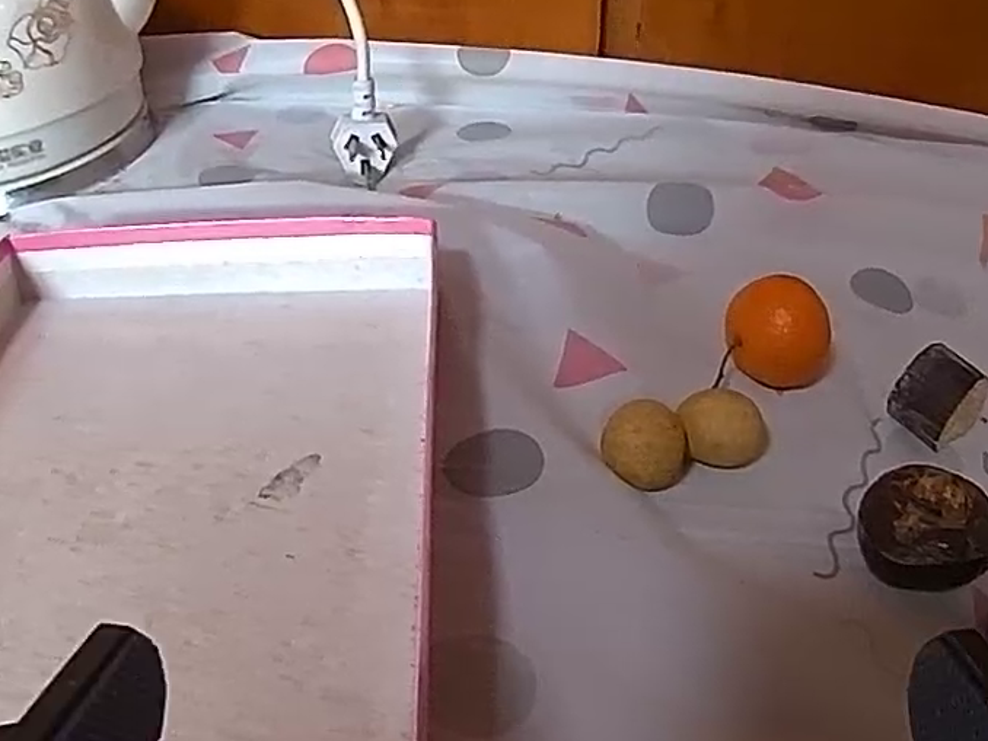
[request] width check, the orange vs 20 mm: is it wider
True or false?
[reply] True.
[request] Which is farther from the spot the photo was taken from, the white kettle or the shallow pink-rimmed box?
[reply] white kettle
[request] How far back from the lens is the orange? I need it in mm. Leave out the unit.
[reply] 311
